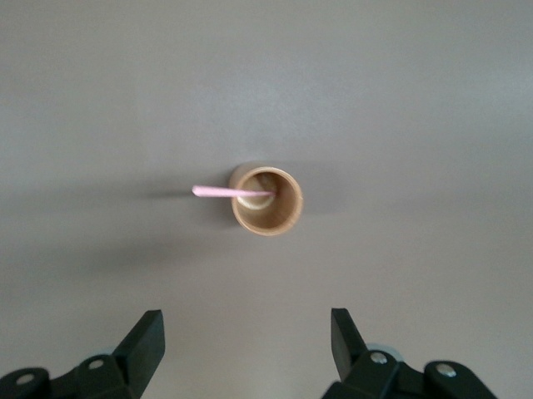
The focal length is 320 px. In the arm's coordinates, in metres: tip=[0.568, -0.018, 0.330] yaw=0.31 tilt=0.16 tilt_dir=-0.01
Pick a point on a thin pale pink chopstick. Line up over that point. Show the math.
Thin pale pink chopstick: at (232, 191)
Going straight down, the gripper lands at: (226, 204)
Gap right in the image: about 0.003 m
Gap up in the image: about 0.037 m
Image right, in the arm's axes = (cos(yaw), sin(yaw)) = (cos(0.31), sin(0.31)) = (0.952, 0.305)
Image up, in the arm's axes = (-sin(yaw), cos(yaw)) = (-0.305, 0.952)
Move = gap right * image right + gap up * image up = 0.003 * (0.952, 0.305) + 0.037 * (-0.305, 0.952) = (-0.008, 0.036) m
Target = tip + move = (0.568, -0.018) + (-0.008, 0.036) = (0.560, 0.018) m
Length of the move = sqrt((-0.008)^2 + 0.036^2) = 0.037 m
Lined up before moving (within 0.02 m)? 0.037 >= 0.02, so no
